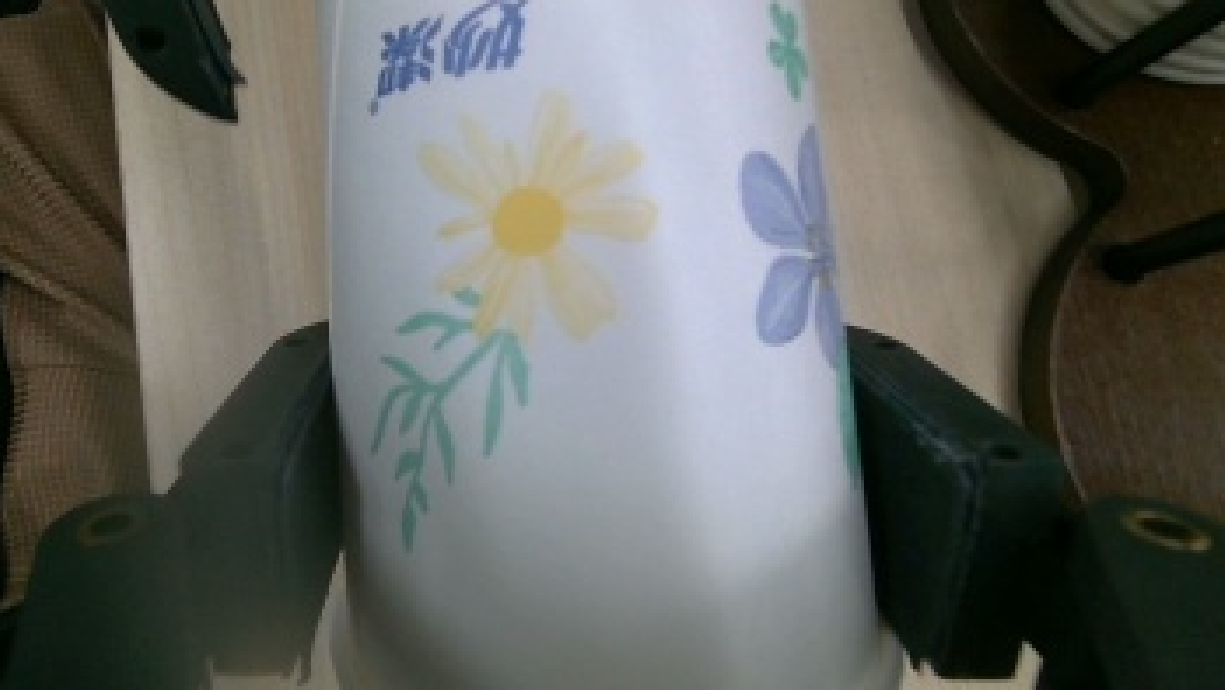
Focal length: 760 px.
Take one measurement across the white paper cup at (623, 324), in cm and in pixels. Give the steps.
Actual size ≈ 4.3 cm
Endpoints: (329, 332), (840, 319)
Apparent size = √((840 - 329)² + (332 - 319)²) = 511 px
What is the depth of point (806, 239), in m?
0.060
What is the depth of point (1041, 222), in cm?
16.5
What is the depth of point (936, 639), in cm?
6.5
